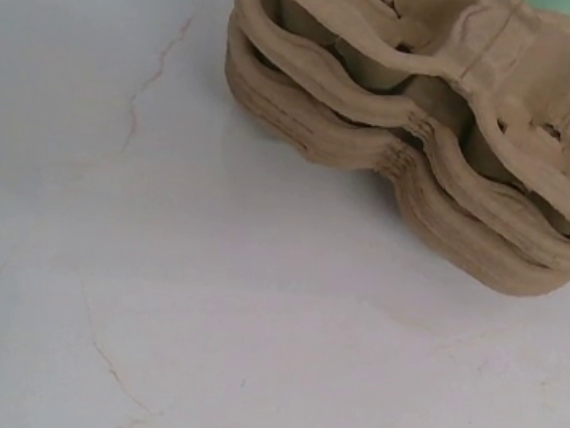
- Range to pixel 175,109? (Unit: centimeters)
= 37.2
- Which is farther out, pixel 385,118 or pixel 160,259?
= pixel 160,259
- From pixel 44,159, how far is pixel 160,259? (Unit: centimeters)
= 8.5
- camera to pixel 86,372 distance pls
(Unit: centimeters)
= 31.6
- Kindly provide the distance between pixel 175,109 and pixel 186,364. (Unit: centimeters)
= 14.6
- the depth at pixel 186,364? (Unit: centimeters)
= 32.3
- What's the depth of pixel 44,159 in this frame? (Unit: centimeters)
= 35.3
